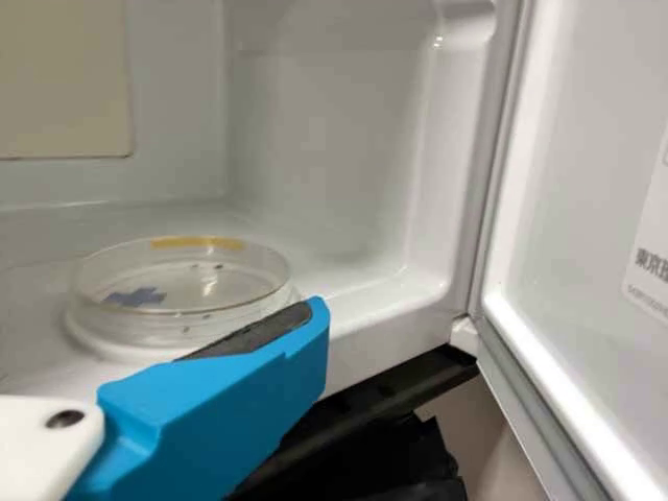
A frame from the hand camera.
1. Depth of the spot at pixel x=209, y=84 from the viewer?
0.389 meters
